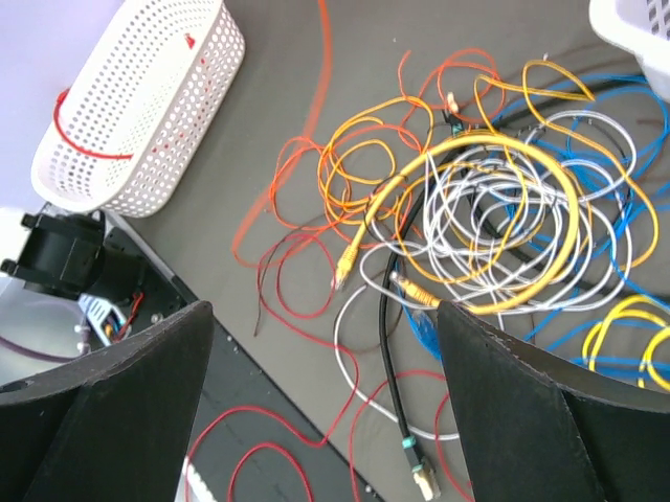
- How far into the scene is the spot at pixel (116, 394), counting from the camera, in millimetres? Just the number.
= 80
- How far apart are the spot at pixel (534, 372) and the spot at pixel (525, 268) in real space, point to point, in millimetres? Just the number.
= 253
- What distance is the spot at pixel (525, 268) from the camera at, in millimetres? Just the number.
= 313
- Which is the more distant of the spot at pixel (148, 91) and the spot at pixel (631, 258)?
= spot at pixel (148, 91)
